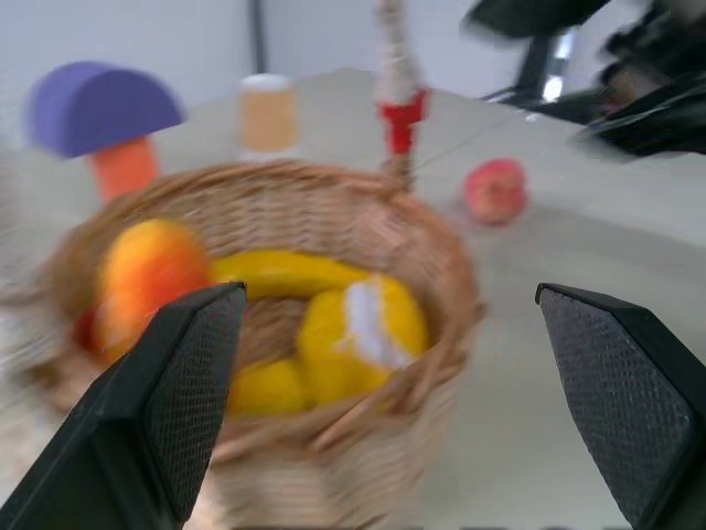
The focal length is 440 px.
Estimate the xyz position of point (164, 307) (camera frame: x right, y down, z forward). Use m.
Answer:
(-0.035, 0.007, 0.079)

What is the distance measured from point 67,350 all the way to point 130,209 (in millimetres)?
108

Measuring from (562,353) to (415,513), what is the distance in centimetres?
14.1

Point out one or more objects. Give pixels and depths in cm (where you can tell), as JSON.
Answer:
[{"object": "peach", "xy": [495, 191], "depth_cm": 39.3}, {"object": "wicker basket", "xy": [408, 236], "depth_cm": 25.4}, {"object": "desk", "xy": [519, 375]}]

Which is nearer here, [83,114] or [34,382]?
[34,382]

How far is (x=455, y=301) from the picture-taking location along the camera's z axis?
0.619 feet

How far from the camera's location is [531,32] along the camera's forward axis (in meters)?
0.190

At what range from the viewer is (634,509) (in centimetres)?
6.8

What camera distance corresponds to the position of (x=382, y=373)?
20.3cm

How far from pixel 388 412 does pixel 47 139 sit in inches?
12.40

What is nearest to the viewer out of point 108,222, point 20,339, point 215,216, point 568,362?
point 568,362

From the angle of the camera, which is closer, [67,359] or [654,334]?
[654,334]

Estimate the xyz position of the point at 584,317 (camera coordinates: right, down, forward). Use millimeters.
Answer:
(45, 10, 84)

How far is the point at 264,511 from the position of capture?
0.154 metres

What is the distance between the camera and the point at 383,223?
26.5cm

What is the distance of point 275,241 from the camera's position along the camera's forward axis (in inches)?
11.77

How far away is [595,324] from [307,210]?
224 millimetres

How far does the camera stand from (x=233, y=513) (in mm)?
152
